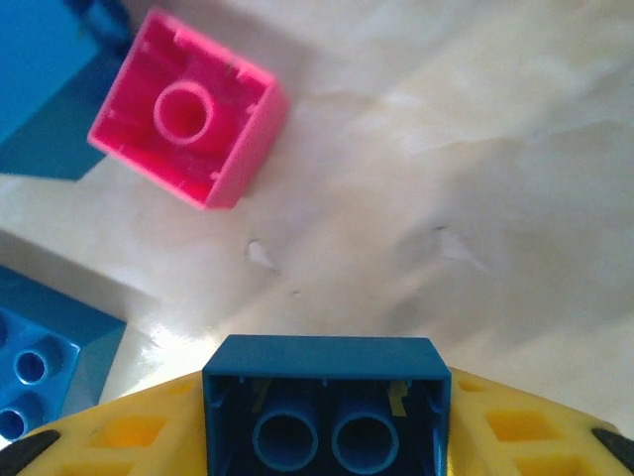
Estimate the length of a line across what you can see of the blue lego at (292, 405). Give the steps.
Physical size ≈ 4.8 cm
Edge pixels: (205, 405), (449, 405)
Apparent size = 449 − 205 = 244 px
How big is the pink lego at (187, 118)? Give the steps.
Physical size ≈ 3.2 cm
Edge pixels: (152, 178), (228, 49)
Apparent size = √((228 − 152)² + (178 − 49)²) = 150 px
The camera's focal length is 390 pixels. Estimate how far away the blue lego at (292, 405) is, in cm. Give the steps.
Depth = focal length × physical size ÷ apparent size = 390 × 4.8 ÷ 244 = 7.7 cm
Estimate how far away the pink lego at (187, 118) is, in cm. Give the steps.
Depth = focal length × physical size ÷ apparent size = 390 × 3.2 ÷ 150 = 8.3 cm
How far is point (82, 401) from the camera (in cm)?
10.6
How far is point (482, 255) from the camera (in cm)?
10.2
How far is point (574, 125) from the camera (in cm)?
9.7
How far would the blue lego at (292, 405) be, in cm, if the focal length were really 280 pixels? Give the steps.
Depth = focal length × physical size ÷ apparent size = 280 × 4.8 ÷ 244 = 5.5 cm
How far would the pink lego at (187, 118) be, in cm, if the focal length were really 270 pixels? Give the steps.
Depth = focal length × physical size ÷ apparent size = 270 × 3.2 ÷ 150 = 5.8 cm
